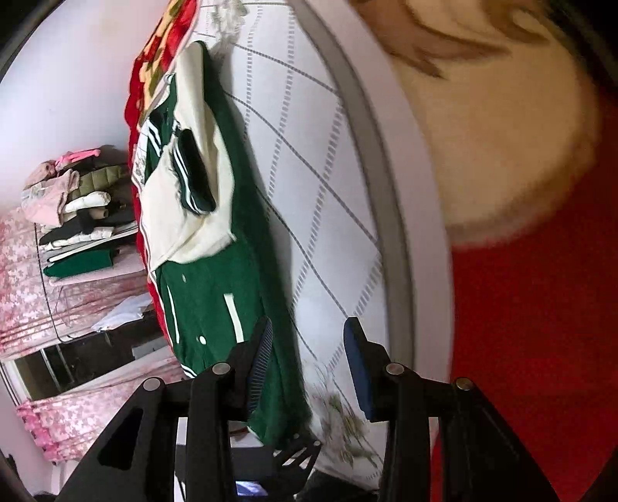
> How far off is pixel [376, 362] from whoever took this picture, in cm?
Roughly 8.0 centimetres from the viewpoint.
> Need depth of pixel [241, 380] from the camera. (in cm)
Close to 7.0 centimetres.
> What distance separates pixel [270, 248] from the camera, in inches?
7.4 inches or so.
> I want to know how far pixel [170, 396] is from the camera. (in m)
It's 0.061 metres away.
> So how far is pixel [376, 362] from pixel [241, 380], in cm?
My estimate is 4.9 centimetres.
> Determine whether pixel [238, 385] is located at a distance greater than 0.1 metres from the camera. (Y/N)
N.
